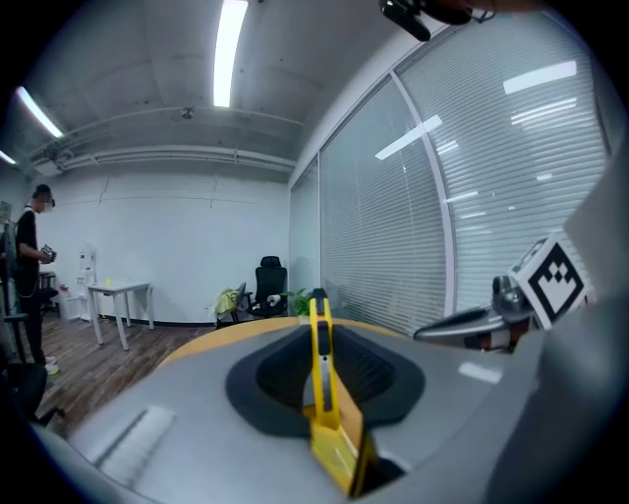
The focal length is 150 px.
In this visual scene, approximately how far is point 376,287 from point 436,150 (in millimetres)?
790

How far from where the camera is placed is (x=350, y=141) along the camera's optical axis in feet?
3.500

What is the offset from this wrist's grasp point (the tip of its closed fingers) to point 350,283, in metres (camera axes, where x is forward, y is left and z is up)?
(0.950, -0.240, -0.187)

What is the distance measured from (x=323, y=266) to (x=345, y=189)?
717 millimetres

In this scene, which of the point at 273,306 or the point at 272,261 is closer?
the point at 273,306

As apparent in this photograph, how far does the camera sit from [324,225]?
1412mm

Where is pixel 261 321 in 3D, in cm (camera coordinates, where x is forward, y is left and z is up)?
(82.8, 33.4, -42.9)

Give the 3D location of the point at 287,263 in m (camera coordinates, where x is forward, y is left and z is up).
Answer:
(2.543, 0.506, -0.209)

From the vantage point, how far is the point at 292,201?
2.441 m

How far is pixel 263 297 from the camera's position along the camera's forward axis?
87.36 inches

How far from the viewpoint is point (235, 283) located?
2.268m

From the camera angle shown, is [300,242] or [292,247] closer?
[300,242]

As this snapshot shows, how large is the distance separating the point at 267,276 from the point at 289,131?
8.475 ft

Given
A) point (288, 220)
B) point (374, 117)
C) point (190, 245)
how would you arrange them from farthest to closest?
point (288, 220) → point (190, 245) → point (374, 117)

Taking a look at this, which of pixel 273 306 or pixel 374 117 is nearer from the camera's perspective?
pixel 374 117

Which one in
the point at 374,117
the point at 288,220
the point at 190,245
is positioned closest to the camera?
the point at 374,117

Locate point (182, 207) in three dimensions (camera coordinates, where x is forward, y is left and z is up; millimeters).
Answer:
(1924, 2241, 737)

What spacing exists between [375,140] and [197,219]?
268.1 centimetres

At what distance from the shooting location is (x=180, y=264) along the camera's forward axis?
1879mm

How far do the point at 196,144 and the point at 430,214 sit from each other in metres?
3.540

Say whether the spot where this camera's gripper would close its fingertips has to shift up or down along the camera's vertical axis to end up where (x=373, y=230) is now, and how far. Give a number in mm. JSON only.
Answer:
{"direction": "up", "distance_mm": 179}

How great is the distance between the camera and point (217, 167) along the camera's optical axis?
2.207 m

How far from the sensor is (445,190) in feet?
1.596

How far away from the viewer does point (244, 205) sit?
2.415 metres

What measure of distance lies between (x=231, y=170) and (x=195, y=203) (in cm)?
88.1

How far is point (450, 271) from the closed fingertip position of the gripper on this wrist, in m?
0.634

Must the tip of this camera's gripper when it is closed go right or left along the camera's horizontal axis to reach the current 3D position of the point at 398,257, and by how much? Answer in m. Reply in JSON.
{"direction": "right", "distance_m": 0.417}
